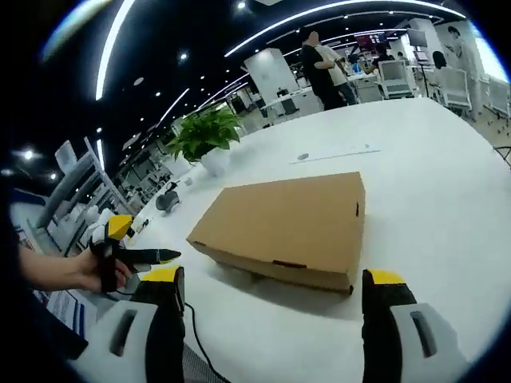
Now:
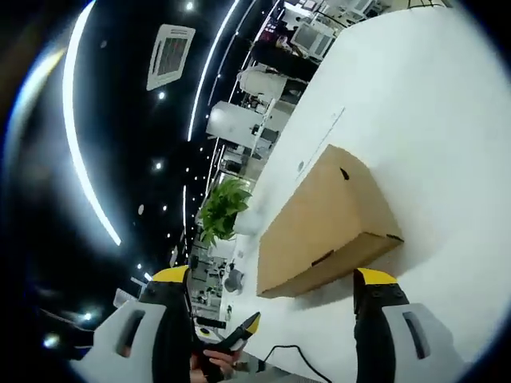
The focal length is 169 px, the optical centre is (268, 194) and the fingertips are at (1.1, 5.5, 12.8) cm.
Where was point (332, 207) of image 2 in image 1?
[328, 227]
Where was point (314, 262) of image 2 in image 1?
[277, 261]
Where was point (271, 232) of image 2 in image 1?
[239, 192]
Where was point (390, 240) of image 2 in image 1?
[348, 289]
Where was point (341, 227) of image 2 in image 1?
[325, 254]
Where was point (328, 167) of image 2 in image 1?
[345, 191]
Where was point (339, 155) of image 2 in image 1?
[360, 189]
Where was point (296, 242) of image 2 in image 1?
[266, 227]
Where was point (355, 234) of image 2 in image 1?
[338, 270]
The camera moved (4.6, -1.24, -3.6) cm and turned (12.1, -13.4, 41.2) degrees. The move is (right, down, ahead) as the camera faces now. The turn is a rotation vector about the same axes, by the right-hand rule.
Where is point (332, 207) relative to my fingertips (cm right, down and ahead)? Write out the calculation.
Match in image 1: (328, 227)
Lens distortion: small
Corrected for the turn = (328, 227) rotated by (-12.1, 13.4, -41.2) degrees = (400, 197)
Shift in x = 400 - 332 = 68 px
Pixels from centre = 400 - 268 = 132 px
Depth = (focal length * move right - pixels from centre * move ahead) / shift = (169 * 4.6 - 132 * (-3.6)) / 68 = (777.4 - (-475.2)) / 68 = 1252.6 / 68 = 18.4 cm
Right of the camera: about 7.4 cm
Down from the camera: about 1.4 cm
From the fingertips = (right, down, depth) - fingertips = (7.4, 1.4, 18.4) - (1.1, 5.5, 12.8) = (6.3, -4.1, 5.6) cm
Between the fingers? no
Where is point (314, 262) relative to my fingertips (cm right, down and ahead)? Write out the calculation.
Match in image 1: (277, 261)
Lens distortion: small
Corrected for the turn = (277, 261) rotated by (-12.1, 13.4, -41.2) degrees = (383, 268)
Shift in x = 383 - 314 = 69 px
Pixels from centre = 383 - 268 = 115 px
Depth = (focal length * move right - pixels from centre * move ahead) / shift = (169 * 4.6 - 115 * (-3.6)) / 69 = (777.4 - (-414)) / 69 = 1191.4 / 69 = 17.3 cm
Right of the camera: about 5.2 cm
Down from the camera: about 7.5 cm
From the fingertips = (right, down, depth) - fingertips = (5.2, 7.5, 17.3) - (1.1, 5.5, 12.8) = (4.1, 2.0, 4.5) cm
Between the fingers? no
